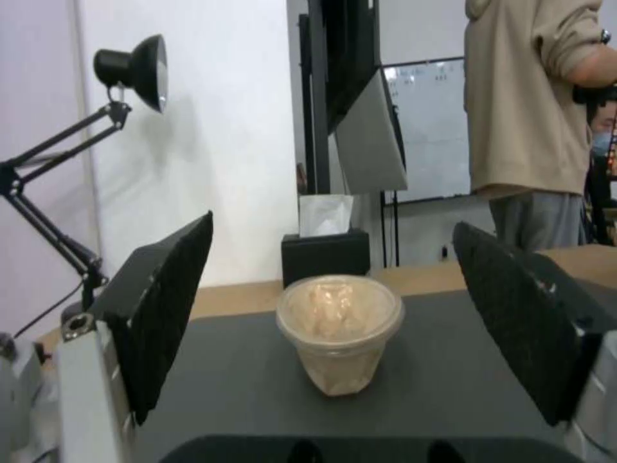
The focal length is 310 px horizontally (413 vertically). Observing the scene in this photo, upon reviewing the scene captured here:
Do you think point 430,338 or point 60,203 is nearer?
point 430,338

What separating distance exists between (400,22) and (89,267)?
3.041m

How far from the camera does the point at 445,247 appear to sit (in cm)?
305.5

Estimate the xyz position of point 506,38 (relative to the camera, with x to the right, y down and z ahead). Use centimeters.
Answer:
(69.9, -51.8, 108.7)

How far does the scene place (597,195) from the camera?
153.2 centimetres

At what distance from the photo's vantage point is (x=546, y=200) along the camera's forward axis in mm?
1058

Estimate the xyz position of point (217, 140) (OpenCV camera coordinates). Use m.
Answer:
(-0.244, -0.188, 0.834)

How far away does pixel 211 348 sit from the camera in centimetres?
49.6

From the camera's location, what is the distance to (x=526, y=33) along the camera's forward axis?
1043 mm

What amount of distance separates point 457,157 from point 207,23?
262.5cm

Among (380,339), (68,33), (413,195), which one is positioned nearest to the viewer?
(380,339)

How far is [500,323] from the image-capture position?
3.91 inches

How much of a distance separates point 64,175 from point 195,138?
0.341 meters

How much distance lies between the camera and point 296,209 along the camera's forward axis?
854 millimetres

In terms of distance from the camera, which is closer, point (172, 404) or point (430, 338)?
point (172, 404)

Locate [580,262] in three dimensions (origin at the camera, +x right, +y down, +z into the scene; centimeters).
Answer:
(64.3, 5.0, 73.1)

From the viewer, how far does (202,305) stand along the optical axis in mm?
716

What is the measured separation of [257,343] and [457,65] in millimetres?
2993

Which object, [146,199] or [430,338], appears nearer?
[430,338]

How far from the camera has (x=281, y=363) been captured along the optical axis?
438mm

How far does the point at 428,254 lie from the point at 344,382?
295.8cm

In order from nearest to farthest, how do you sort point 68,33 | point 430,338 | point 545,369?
point 545,369 → point 430,338 → point 68,33

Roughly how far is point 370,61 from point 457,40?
265.8 cm
